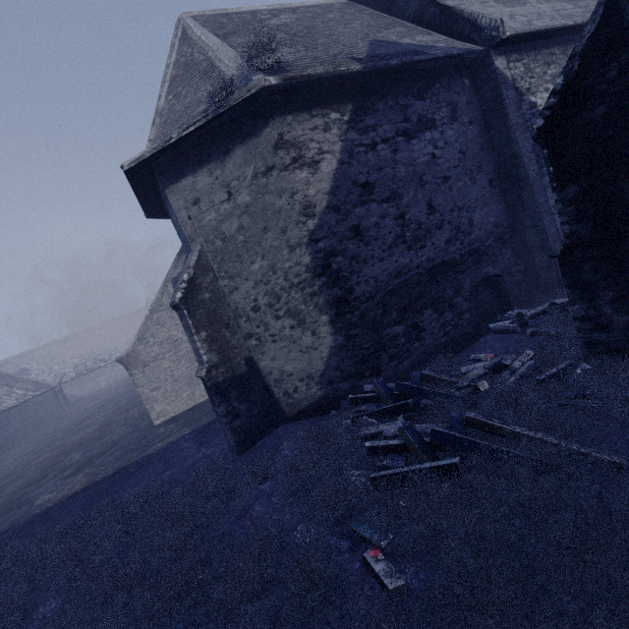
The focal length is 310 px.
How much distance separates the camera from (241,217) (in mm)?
7340

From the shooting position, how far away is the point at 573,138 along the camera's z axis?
14.3ft

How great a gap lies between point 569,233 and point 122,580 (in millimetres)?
8521

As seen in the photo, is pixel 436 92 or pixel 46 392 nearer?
pixel 436 92

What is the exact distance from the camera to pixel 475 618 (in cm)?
266

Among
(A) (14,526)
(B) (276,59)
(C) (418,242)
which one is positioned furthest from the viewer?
(A) (14,526)

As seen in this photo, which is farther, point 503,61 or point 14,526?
point 14,526

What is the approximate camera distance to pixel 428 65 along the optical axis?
807 cm

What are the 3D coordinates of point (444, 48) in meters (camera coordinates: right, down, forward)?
(3.24, -6.62, 7.84)

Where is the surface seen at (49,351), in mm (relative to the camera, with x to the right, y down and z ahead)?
(-38583, 5369, 45812)

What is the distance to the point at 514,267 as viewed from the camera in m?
9.21

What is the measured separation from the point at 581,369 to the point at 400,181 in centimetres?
535

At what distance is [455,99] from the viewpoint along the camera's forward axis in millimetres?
8375

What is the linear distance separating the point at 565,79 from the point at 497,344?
551 centimetres

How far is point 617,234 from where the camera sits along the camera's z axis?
441 cm

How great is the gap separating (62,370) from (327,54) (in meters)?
52.0

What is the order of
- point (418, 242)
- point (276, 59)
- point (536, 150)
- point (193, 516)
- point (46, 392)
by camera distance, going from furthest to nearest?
point (46, 392) > point (536, 150) > point (418, 242) > point (276, 59) > point (193, 516)

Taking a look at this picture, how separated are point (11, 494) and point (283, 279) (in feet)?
47.5

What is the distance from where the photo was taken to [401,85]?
776 cm

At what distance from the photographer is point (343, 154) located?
7129 mm

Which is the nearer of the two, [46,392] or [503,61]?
[503,61]

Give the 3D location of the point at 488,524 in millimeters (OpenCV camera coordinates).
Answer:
(1790, 2153, 3227)

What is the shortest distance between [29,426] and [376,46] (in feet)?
121
